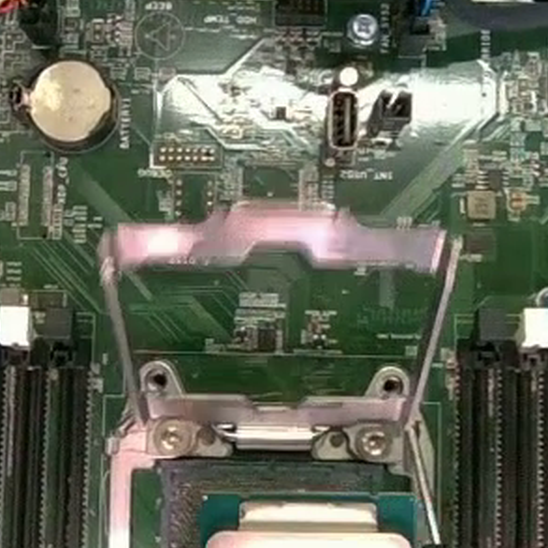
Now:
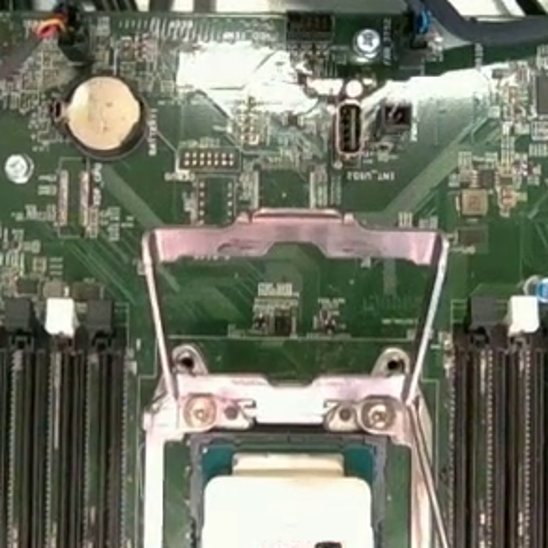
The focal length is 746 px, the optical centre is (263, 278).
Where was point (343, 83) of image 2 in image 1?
[336, 71]
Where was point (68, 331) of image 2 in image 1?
[23, 343]
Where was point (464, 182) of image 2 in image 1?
[470, 183]
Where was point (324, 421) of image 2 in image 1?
[313, 448]
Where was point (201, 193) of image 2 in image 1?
[177, 192]
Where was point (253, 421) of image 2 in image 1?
[232, 447]
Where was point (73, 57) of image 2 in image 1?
[38, 39]
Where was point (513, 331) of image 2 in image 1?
[526, 348]
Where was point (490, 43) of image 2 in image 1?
[501, 29]
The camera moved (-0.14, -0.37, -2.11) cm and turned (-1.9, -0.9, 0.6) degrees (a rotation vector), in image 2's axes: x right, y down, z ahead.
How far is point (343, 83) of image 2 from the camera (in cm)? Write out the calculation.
Same point in image 1: (336, 71)
Lens distortion: small
Without the rotation = (336, 71) rotated by (1.9, 0.9, -0.6) degrees = (346, 43)
Shift in y = 43 - 83 = -40 px
Pixels from centre = 43 - 278 = -235 px
Depth = (focal length * move down - pixels from centre * move ahead) / shift = (746 * (-0.37) - (-235) * (-2.11)) / (-40) = (-276.02 - 495.85) / (-40) = -771.87 / (-40) = 19.3 cm
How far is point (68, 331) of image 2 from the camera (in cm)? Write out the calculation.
Same point in image 1: (23, 343)
Lens distortion: small
Without the rotation = (23, 343) rotated by (1.9, 0.9, -0.6) degrees = (37, 320)
Shift in x = 37 - 68 = -31 px
Pixels from centre = 37 - 263 = -226 px
Depth = (focal length * move right - pixels from centre * move ahead) / shift = (746 * (-0.14) - (-226) * (-2.11)) / (-31) = (-104.44 - 476.86) / (-31) = -581.3 / (-31) = 18.8 cm
